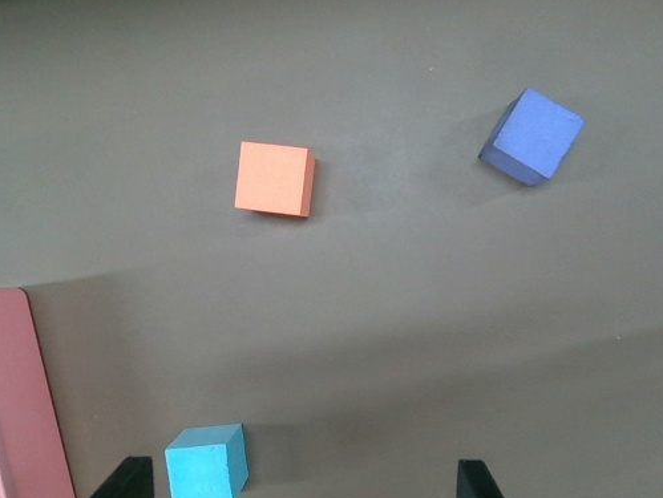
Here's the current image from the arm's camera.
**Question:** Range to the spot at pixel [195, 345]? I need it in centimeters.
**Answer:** Somewhere near 53.8 centimeters.

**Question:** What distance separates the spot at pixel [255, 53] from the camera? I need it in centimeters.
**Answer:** The depth is 52.8 centimeters.

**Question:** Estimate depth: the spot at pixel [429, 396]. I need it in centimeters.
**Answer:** About 51.9 centimeters from the camera.

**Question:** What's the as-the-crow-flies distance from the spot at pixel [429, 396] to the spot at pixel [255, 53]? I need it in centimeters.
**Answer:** approx 38.9 centimeters

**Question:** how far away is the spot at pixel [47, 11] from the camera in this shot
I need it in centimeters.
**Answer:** Estimated at 54.4 centimeters.

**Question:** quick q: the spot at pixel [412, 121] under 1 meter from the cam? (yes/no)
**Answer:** Yes

